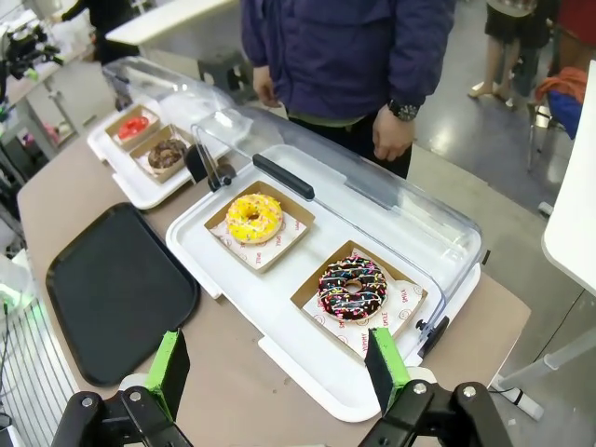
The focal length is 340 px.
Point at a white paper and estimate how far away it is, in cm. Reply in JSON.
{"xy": [404, 295], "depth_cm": 44.3}
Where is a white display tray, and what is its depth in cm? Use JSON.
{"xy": [323, 368], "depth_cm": 41.6}
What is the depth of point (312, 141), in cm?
61.7
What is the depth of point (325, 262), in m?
0.478
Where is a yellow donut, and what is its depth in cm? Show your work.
Location: (255, 216)
Endpoints: (226, 218), (282, 218)
Size in pixels = 282 − 226 = 56 px
Physical size ≈ 9.3 cm
Depth = focal length × physical size / size in pixels = 340 × 9.3 / 56 = 56.5 cm
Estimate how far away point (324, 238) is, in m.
0.537
